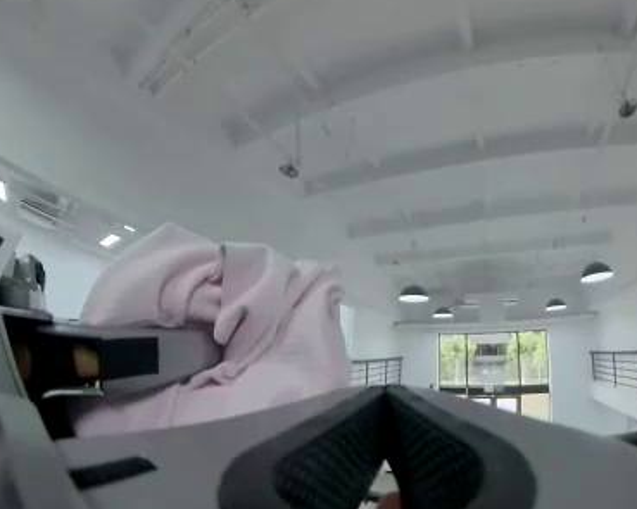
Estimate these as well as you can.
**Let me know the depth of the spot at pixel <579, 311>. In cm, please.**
423.9 cm

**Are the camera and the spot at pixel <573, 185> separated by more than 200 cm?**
yes

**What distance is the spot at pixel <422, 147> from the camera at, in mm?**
2939 mm

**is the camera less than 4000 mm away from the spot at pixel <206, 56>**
yes

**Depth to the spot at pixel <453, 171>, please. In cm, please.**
311.4 cm

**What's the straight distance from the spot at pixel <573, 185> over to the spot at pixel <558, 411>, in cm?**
556.6 cm

